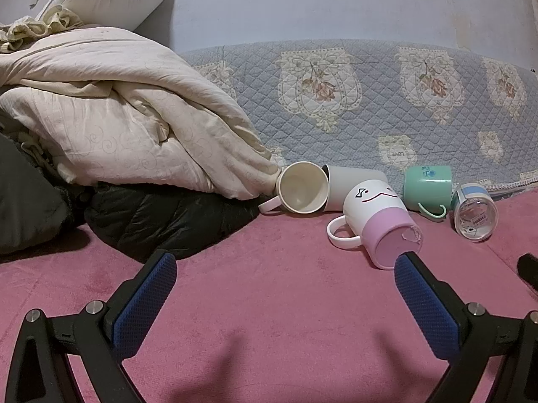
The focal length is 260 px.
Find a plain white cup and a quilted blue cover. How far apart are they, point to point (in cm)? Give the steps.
Plain white cup: at (302, 185), depth ≈ 41.3 cm
Quilted blue cover: at (390, 108), depth ≈ 54.3 cm
Offset across the image ≈ 27.7 cm
Depth offset = 54.3 − 41.3 = 13.0 cm
Straight-line distance = √(offset across the image² + depth offset²) = √(27.7² + 13.0²) = 30.6 cm
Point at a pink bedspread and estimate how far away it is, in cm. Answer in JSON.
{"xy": [279, 335], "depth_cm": 17.5}
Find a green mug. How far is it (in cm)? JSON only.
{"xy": [428, 185], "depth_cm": 39.2}
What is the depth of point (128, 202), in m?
0.262
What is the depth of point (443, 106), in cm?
53.1
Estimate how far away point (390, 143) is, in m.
0.538
